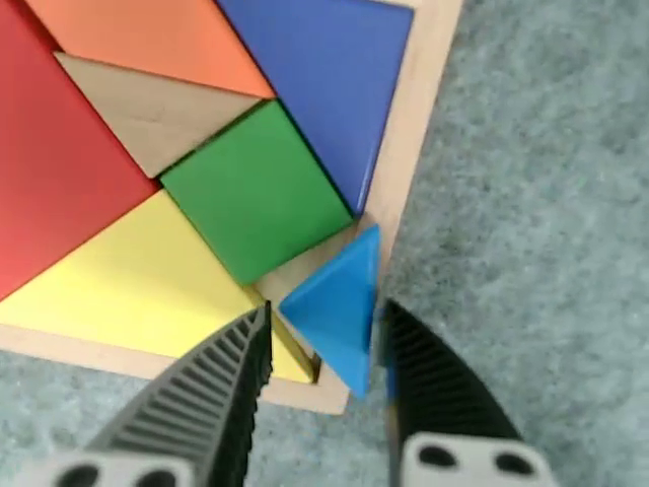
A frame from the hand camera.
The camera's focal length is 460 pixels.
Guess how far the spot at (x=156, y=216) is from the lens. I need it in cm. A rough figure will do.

12 centimeters

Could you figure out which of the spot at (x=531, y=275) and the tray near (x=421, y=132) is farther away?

the spot at (x=531, y=275)

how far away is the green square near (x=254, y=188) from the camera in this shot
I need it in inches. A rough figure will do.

4 inches

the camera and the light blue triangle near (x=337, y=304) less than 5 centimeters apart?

no

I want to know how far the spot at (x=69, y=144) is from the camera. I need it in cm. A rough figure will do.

11 centimeters

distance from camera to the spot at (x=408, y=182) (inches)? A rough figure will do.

4 inches

